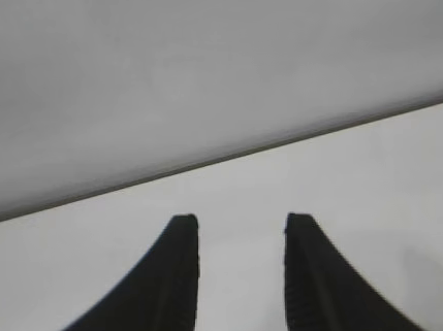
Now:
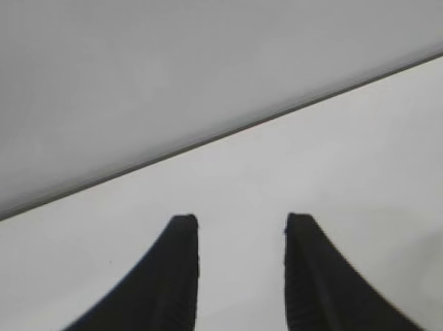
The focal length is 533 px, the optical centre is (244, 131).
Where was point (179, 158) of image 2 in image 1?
[229, 166]
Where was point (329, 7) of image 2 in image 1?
[405, 22]
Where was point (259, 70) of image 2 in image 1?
[323, 82]
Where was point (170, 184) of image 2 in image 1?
[219, 192]
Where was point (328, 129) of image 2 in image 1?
[388, 151]
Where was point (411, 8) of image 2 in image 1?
out of view
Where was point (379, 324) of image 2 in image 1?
on the gripper
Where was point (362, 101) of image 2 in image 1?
[425, 125]
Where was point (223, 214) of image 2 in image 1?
[272, 230]
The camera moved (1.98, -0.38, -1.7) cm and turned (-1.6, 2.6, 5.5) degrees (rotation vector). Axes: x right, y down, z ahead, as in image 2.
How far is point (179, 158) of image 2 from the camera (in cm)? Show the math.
Same point in image 1: (229, 166)
Lens distortion: small
Corrected for the turn = (229, 166) rotated by (1.6, -2.6, -5.5) degrees = (208, 154)
Parallax in x = 208 - 179 = 29 px
Pixels from centre = 208 - 244 = -36 px
Depth = (focal length · move right - pixels from centre · move ahead) / parallax = (533 · 1.98 - (-36) · (-1.7)) / 29 = (1055.34 - 61.2) / 29 = 994.14 / 29 = 34.3 cm
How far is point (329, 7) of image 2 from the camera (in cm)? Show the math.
Same point in image 1: (405, 22)
Lens distortion: small
Corrected for the turn = (405, 22) rotated by (1.6, -2.6, -5.5) degrees = (368, -6)
Parallax in x = 368 - 329 = 39 px
Pixels from centre = 368 - 244 = 124 px
Depth = (focal length · move right - pixels from centre · move ahead) / parallax = (533 · 1.98 - 124 · (-1.7)) / 39 = (1055.34 - (-210.8)) / 39 = 1266.14 / 39 = 32.5 cm
